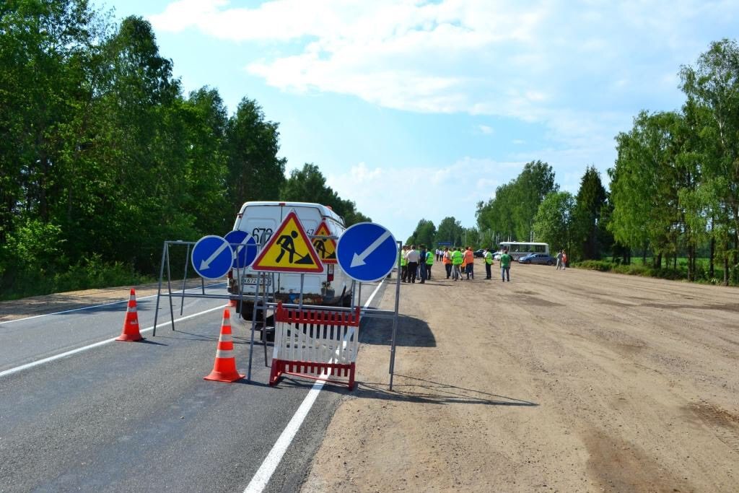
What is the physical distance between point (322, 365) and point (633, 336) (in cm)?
820

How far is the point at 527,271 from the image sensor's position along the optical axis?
5328cm

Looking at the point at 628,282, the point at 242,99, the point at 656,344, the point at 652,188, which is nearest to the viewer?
the point at 656,344

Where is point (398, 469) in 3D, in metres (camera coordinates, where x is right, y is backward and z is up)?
(0.22, -4.78, -1.71)

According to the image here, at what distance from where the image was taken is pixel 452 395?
7371 mm

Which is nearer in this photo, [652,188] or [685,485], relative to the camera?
[685,485]

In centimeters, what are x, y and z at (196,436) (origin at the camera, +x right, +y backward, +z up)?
(-148, -536, -163)

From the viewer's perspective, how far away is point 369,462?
16.1ft

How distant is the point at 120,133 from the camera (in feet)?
112

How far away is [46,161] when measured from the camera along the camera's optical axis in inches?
1150

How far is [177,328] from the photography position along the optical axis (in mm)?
12172

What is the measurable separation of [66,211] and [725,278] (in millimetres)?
39948

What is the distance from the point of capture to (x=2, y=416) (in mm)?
5668

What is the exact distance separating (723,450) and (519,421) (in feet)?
5.89

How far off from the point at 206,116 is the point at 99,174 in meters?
25.3

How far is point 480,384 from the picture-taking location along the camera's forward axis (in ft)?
26.3

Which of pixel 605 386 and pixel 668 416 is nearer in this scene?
pixel 668 416

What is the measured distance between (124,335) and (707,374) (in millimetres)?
9111

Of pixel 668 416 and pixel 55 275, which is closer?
pixel 668 416

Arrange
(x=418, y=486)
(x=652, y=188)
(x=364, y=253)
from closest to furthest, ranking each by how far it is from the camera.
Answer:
1. (x=418, y=486)
2. (x=364, y=253)
3. (x=652, y=188)

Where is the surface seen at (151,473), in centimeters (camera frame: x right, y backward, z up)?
(-154, -443, -161)

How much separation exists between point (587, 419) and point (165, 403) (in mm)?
4313

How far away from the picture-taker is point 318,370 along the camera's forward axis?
7.81m
